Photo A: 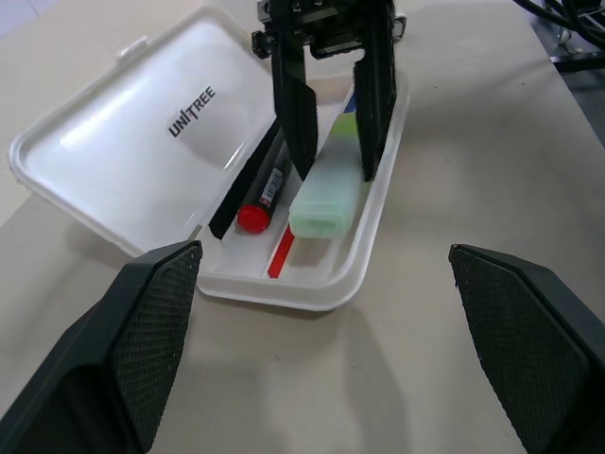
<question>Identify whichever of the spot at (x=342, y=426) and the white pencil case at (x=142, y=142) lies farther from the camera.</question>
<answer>white pencil case at (x=142, y=142)</answer>
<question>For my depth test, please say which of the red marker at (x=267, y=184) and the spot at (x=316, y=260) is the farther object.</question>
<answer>red marker at (x=267, y=184)</answer>
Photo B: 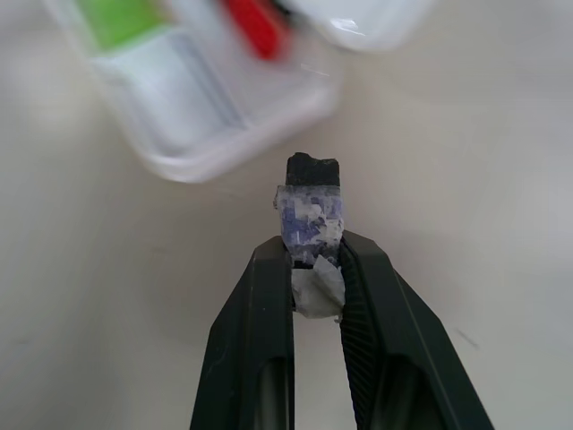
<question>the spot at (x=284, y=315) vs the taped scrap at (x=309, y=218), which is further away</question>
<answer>taped scrap at (x=309, y=218)</answer>
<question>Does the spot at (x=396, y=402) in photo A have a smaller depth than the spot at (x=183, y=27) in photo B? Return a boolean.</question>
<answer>True</answer>
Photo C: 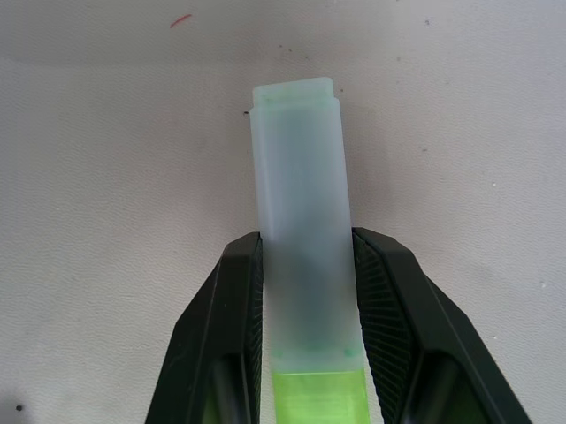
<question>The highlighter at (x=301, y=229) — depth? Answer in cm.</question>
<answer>8.7</answer>
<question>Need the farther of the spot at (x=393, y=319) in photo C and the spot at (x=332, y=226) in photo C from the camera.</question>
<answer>spot at (x=332, y=226) in photo C</answer>
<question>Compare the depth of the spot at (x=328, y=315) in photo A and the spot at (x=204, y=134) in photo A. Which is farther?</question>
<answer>spot at (x=204, y=134) in photo A</answer>
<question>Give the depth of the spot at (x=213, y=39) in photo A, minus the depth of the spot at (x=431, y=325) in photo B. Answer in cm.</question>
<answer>18.5</answer>
